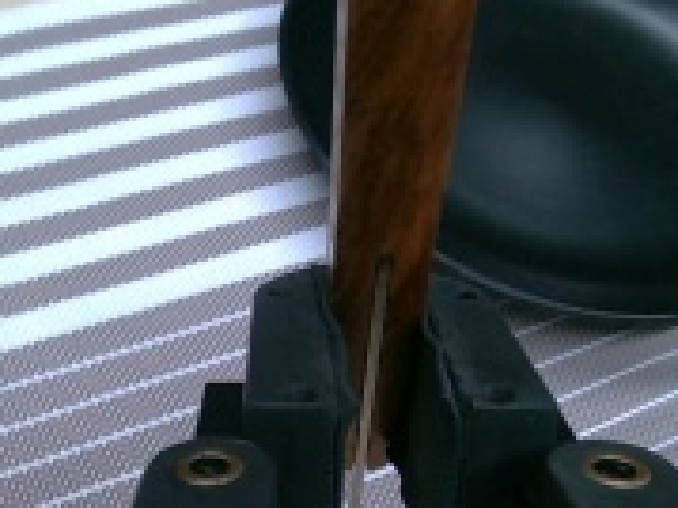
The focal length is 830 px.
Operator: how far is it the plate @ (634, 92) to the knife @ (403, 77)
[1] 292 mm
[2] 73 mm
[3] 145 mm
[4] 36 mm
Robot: 1
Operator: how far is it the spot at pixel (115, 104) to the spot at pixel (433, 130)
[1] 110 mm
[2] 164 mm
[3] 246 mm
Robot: 3
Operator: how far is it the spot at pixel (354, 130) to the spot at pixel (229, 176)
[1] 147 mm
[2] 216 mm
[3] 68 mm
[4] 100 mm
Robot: 2
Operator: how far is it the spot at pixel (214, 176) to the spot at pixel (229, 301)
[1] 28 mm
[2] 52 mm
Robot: 2
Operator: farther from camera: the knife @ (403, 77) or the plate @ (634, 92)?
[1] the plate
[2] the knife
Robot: 1
